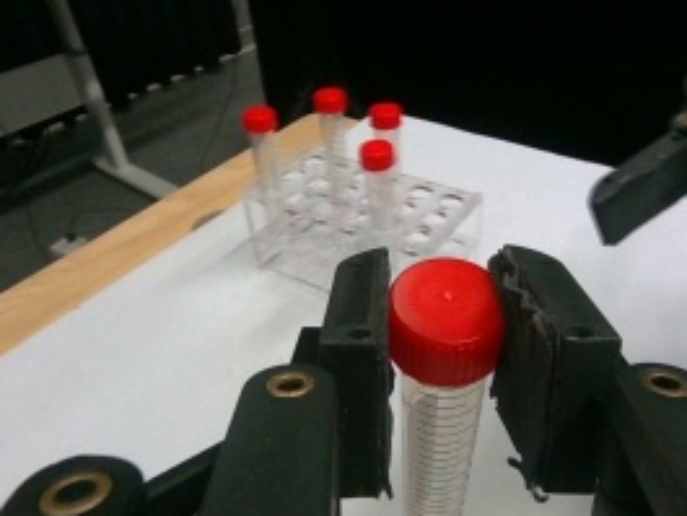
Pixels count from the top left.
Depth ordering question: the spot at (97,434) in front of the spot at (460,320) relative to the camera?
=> no
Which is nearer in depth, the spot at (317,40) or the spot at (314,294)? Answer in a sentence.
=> From the camera's viewpoint, the closer of the spot at (317,40) and the spot at (314,294) is the spot at (314,294).
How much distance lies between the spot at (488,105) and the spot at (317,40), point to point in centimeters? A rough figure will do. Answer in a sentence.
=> The Euclidean distance from the spot at (488,105) to the spot at (317,40) measures 53 centimeters.
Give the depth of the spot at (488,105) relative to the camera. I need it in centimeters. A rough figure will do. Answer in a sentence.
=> The distance from the camera to the spot at (488,105) is 111 centimeters.
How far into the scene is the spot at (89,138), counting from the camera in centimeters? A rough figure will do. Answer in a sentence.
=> The distance from the camera to the spot at (89,138) is 211 centimeters.
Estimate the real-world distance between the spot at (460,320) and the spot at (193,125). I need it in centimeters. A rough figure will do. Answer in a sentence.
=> As the crow flies, the spot at (460,320) to the spot at (193,125) is 218 centimeters.
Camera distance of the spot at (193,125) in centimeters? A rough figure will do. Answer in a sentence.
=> The distance between the lens and the spot at (193,125) is 213 centimeters.
